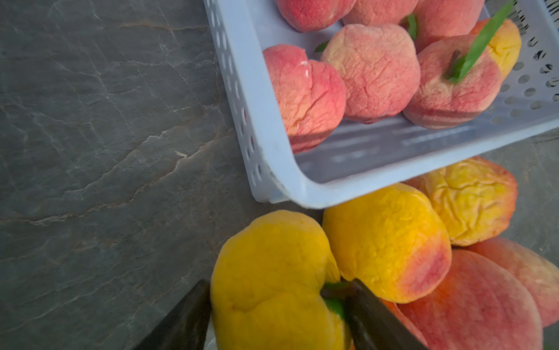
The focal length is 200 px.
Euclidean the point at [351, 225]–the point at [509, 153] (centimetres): 34.0
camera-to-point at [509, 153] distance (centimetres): 27.8
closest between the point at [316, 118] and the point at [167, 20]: point at [316, 118]
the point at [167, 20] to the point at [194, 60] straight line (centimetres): 3.3
